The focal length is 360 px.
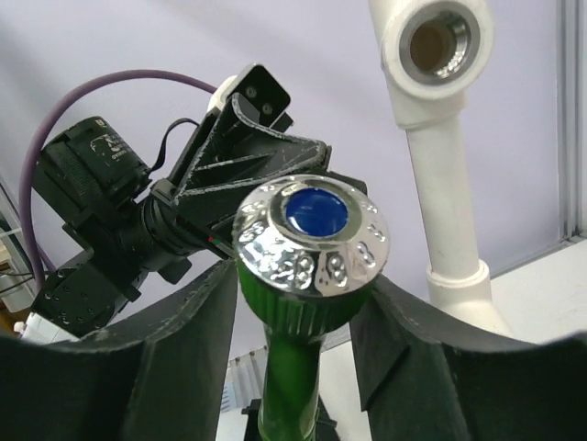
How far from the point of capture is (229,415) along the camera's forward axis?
377 mm

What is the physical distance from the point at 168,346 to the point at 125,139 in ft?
1.76

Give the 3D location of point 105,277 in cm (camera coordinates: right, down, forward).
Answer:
(-14.4, 3.9, 27.1)

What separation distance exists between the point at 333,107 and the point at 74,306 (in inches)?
18.79

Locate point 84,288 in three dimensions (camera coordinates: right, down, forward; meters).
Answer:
(-0.161, 0.049, 0.272)

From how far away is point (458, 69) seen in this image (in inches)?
5.04

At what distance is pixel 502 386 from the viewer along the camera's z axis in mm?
46

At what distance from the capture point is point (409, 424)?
0.07 m

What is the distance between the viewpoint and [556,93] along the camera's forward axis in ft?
2.35

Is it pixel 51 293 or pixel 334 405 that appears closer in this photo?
pixel 51 293

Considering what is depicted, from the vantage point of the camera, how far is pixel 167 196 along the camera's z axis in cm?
23.1

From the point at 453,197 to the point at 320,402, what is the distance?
1.549 ft

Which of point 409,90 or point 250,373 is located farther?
point 250,373

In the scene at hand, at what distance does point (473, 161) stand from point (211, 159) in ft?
2.14

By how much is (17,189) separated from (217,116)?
44.4 centimetres

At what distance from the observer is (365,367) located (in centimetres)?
11.3

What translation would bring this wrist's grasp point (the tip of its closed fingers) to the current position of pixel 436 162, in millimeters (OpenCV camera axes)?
(68, -47, 19)

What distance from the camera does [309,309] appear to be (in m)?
0.09

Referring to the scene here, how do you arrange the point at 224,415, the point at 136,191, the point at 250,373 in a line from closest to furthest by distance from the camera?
the point at 136,191, the point at 224,415, the point at 250,373

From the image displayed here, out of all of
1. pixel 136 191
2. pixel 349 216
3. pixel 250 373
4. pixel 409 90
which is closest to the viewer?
pixel 349 216

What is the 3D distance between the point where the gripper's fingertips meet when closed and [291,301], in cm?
6.5

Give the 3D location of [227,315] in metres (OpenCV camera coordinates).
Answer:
(-0.024, 0.033, 0.131)

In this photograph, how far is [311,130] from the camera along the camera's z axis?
0.60m

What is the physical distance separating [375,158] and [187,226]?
0.48m

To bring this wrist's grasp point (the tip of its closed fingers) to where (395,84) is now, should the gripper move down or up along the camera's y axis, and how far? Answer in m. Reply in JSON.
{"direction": "up", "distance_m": 0.070}

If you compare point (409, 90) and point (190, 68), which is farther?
point (190, 68)

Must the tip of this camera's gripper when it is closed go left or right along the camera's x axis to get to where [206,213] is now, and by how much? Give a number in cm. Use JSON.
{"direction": "left", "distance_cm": 4.6}
